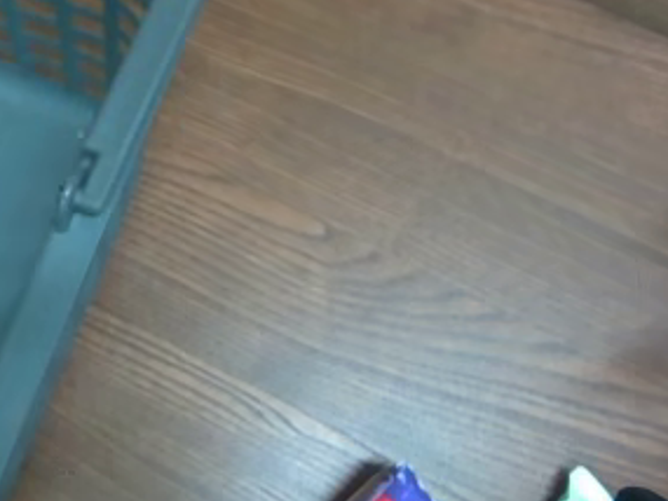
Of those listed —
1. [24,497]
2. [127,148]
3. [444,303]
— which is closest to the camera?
[127,148]

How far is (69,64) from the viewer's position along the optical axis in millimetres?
464

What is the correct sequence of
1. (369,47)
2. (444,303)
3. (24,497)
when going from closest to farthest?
(24,497), (444,303), (369,47)

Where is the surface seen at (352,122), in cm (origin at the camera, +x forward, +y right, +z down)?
(56.6, 1.1, -9.3)

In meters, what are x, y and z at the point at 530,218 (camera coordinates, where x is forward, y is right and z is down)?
(0.572, 0.135, -0.022)

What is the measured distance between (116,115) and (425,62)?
0.414 m

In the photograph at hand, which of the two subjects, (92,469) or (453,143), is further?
(453,143)

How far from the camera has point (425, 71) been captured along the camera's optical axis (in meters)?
0.588

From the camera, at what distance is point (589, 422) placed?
21.31 inches

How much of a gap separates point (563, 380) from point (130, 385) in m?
0.291

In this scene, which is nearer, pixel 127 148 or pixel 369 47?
pixel 127 148

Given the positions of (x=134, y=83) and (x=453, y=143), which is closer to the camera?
(x=134, y=83)

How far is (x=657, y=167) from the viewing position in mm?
602

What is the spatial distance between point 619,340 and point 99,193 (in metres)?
0.447

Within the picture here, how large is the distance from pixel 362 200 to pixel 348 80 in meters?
0.093

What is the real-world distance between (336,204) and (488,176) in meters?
0.113

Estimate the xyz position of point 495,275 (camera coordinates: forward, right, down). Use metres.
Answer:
(0.556, 0.108, 0.017)

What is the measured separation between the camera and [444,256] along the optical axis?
1.813 feet

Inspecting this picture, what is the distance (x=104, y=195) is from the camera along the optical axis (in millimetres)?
202

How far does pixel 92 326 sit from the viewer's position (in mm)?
491

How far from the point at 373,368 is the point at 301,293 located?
69mm

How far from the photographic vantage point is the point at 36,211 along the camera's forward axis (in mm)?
483

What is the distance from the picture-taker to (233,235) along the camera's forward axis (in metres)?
0.527
